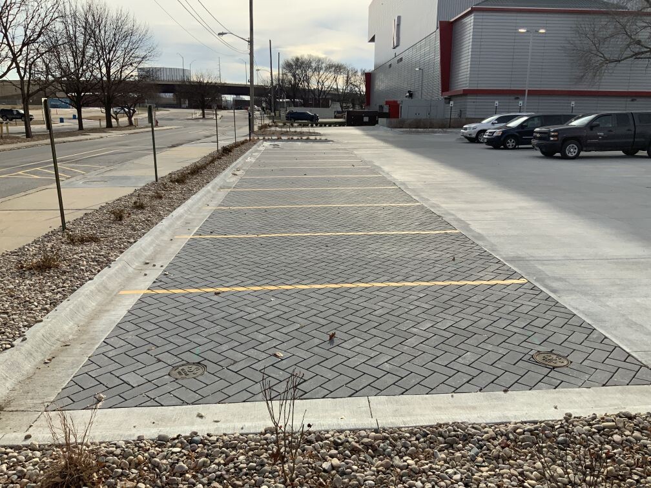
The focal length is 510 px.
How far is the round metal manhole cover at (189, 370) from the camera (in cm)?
393.8
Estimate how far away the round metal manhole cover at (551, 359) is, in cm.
409.8
